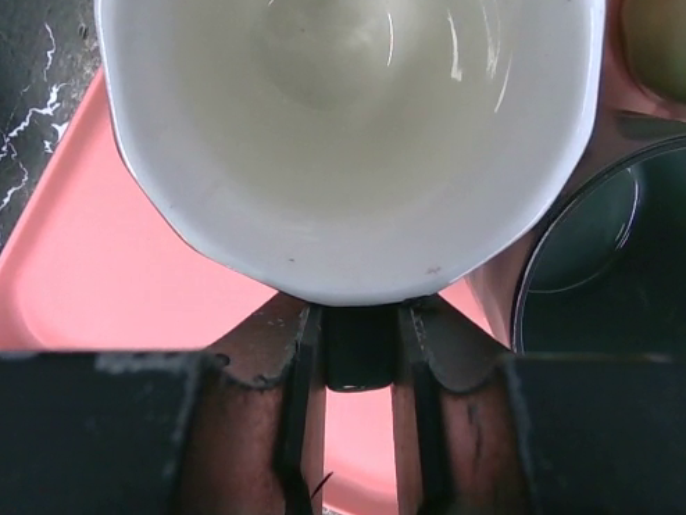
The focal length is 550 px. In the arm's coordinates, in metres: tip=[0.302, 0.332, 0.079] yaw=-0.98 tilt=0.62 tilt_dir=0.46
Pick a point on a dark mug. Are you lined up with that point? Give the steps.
Dark mug: at (668, 250)
Spot straight below the gripper: (360, 261)
Offset right in the picture ≈ 0.111 m
Offset up in the picture ≈ -0.013 m (measured in the arm's xy plane; from this camera angle, the point appears above the landing spot)
Picture right, in the arm's axes = (cos(yaw), sin(yaw)) = (cos(-0.98), sin(-0.98)) = (0.557, -0.830)
Picture up, in the arm's axes = (-sin(yaw), cos(yaw)) = (0.830, 0.557)
Move = offset right · picture right + offset up · picture up = 0.111 · (0.557, -0.830) + (-0.013) · (0.830, 0.557) = (0.051, -0.099) m
Target = tip + move = (0.302, 0.332) + (0.051, -0.099) = (0.353, 0.233) m
Length of the move = √(0.051² + (-0.099)²) = 0.111 m
Lined up (within 0.02 m)? 0.111 ≥ 0.02, so no
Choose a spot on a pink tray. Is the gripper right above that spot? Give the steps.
Pink tray: at (93, 274)
Spot straight below the gripper: (360, 261)
Offset right in the picture ≈ -0.097 m
Offset up in the picture ≈ -0.026 m
Picture right, in the arm's axes = (cos(yaw), sin(yaw)) = (cos(-0.98), sin(-0.98)) = (0.557, -0.830)
Picture up, in the arm's axes = (-sin(yaw), cos(yaw)) = (0.830, 0.557)
Move = offset right · picture right + offset up · picture up = -0.097 · (0.557, -0.830) + (-0.026) · (0.830, 0.557) = (-0.076, 0.066) m
Target = tip + move = (0.302, 0.332) + (-0.076, 0.066) = (0.226, 0.398) m
Length of the move = √((-0.076)² + 0.066²) = 0.101 m
Lined up (within 0.02 m)? 0.101 ≥ 0.02, so no
